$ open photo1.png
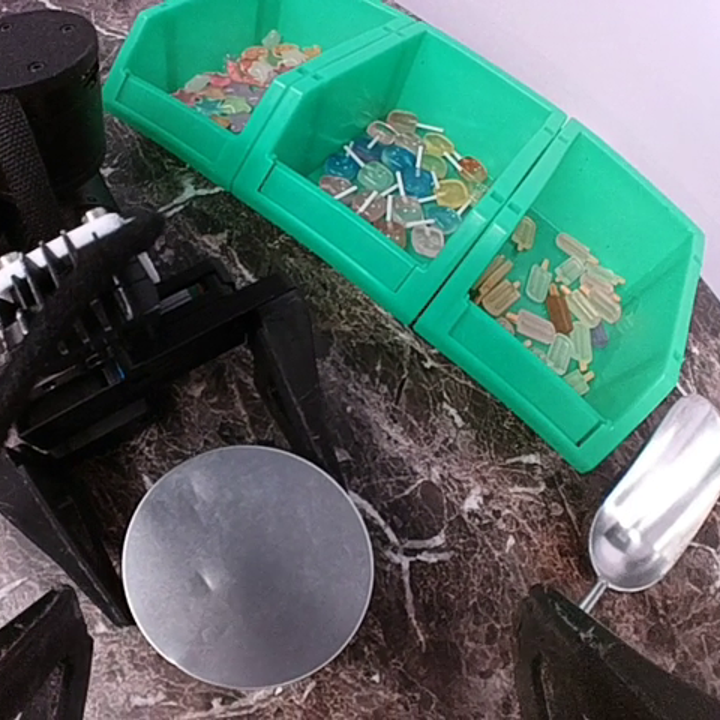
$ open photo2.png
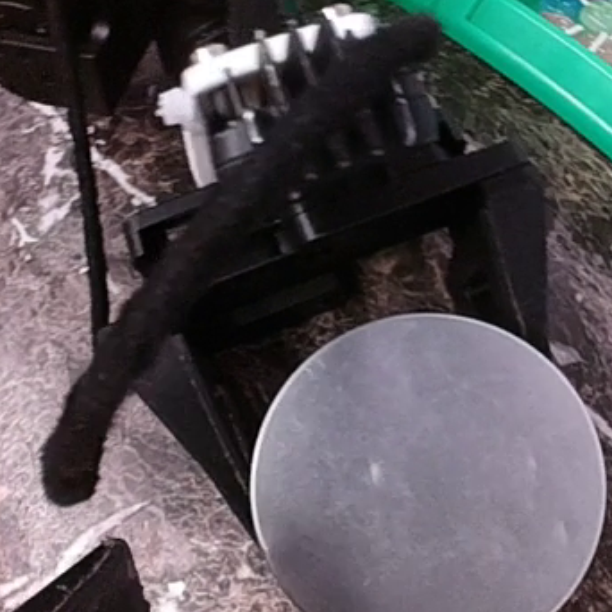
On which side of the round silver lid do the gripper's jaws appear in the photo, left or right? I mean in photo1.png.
right
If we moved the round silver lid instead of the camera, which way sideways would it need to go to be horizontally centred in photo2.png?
left
